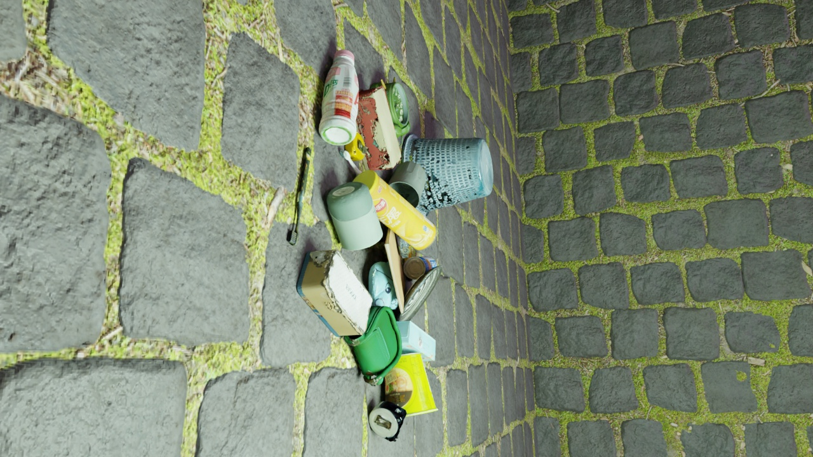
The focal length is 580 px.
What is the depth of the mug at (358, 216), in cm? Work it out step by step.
Opposite edges: (343, 184), (364, 249)
True size ≈ 12.7 cm
Size in pixels = √((364 - 343)² + (249 - 184)²) = 68 px
Depth = focal length × true size / size in pixels = 580 × 12.7 / 68 = 108.3 cm
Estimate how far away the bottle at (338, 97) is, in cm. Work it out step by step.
Opposite edges: (340, 49), (337, 145)
True size ≈ 18.1 cm
Size in pixels = √((340 - 337)² + (145 - 49)²) = 96 px
Depth = focal length × true size / size in pixels = 580 × 18.1 / 96 = 109.4 cm
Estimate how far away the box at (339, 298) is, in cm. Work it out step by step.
Opposite edges: (306, 254), (363, 334)
True size ≈ 17.0 cm
Size in pixels = √((363 - 306)² + (334 - 254)²) = 98 px
Depth = focal length × true size / size in pixels = 580 × 17.0 / 98 = 100.6 cm
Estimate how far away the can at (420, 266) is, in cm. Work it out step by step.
Opposite edges: (403, 265), (438, 265)
True size ≈ 8.3 cm
Size in pixels = 438 - 403 = 35 px
Depth = focal length × true size / size in pixels = 580 × 8.3 / 35 = 137.5 cm
